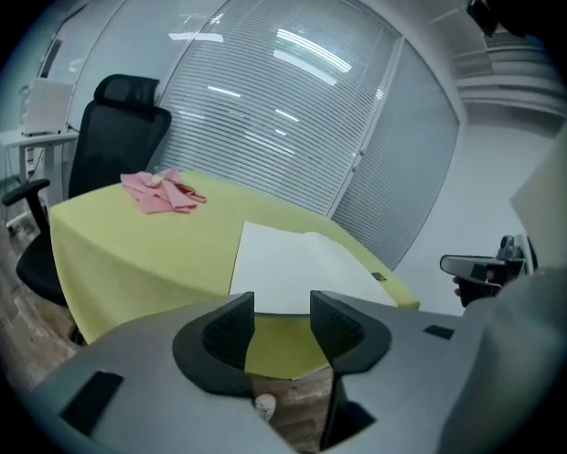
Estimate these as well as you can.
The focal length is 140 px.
the depth at the surface at column 171, row 152?
A. 50 centimetres
B. 18 centimetres
C. 11 centimetres
D. 30 centimetres
A

If I'm looking through this camera, how far away is the surface at column 365, row 155?
A. 68 centimetres
B. 136 centimetres
C. 34 centimetres
A

how far away is the surface at column 171, row 152 from the surface at column 365, row 155
A. 166 centimetres
B. 103 centimetres
B

Roughly how far is the surface at column 333, row 198 from the surface at column 250, row 110 in the actual scene?
A. 37 centimetres
B. 61 centimetres
B

camera to the surface at column 250, row 110 distance pls
A. 13 centimetres
B. 20 centimetres
C. 32 centimetres
D. 49 centimetres
D

which is nearer, the surface at column 282, row 127 or the surface at column 379, row 156
A. the surface at column 282, row 127
B. the surface at column 379, row 156
A

